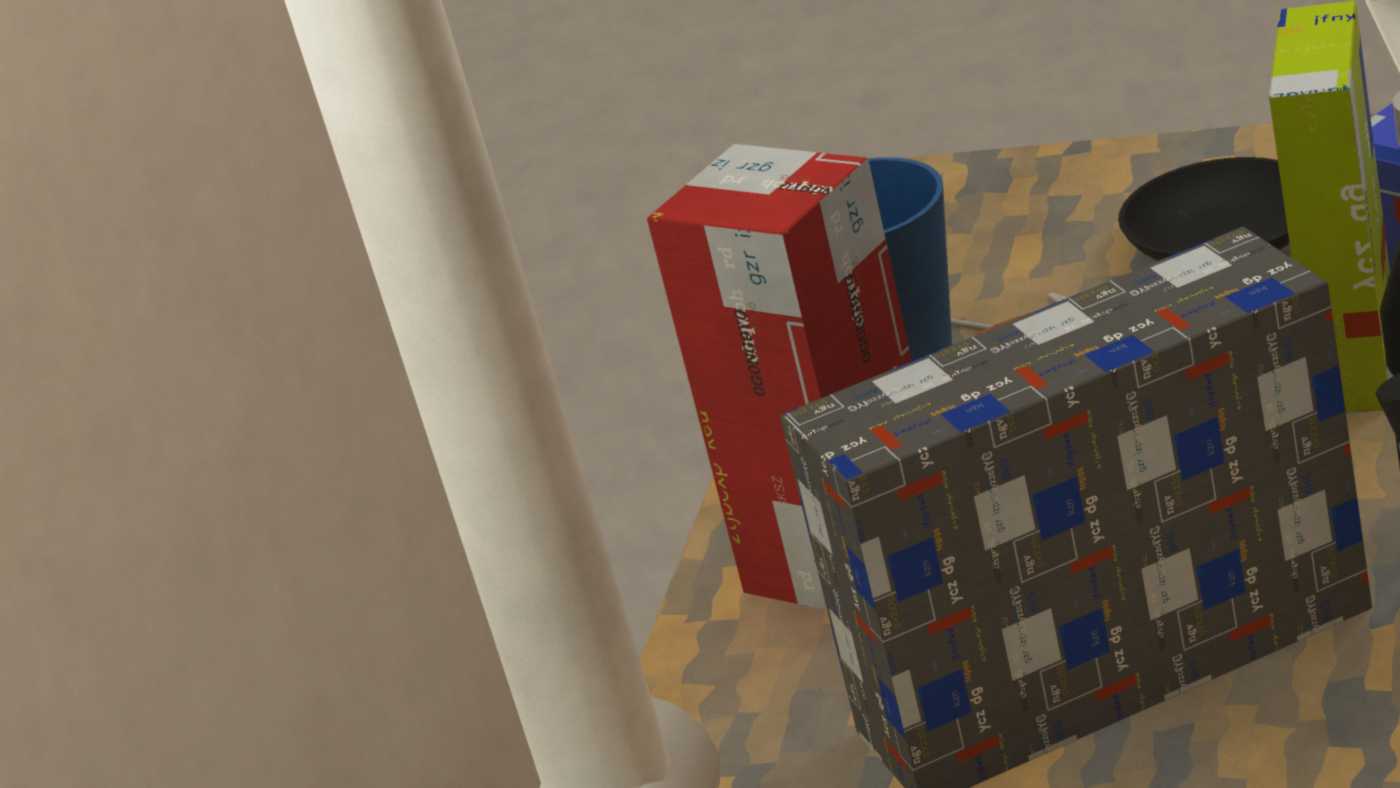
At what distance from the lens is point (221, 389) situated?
1626 mm

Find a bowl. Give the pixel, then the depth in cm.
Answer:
[1206, 206], 163.2 cm

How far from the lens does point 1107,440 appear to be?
1218 mm

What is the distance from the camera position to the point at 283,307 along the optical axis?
1.705 metres

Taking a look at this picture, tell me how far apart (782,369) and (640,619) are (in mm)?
1701

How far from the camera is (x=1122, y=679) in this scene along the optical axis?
127.0 centimetres

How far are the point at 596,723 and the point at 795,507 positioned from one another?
0.354m

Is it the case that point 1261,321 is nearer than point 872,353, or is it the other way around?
point 1261,321

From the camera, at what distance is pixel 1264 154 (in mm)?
1681

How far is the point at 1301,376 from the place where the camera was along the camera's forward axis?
1.242 metres

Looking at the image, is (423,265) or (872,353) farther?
(872,353)

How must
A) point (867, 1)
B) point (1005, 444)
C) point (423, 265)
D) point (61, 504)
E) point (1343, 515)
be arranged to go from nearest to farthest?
point (423, 265) → point (1005, 444) → point (1343, 515) → point (61, 504) → point (867, 1)

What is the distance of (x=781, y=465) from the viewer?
1361 mm

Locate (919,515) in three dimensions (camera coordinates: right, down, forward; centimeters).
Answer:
(8.5, 4.7, 119.8)

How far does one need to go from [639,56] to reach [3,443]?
2.840 meters

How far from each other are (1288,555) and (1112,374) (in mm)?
132

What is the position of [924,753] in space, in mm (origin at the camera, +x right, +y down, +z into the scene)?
(91, 146, 1246)

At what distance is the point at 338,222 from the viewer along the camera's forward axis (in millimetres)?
1783
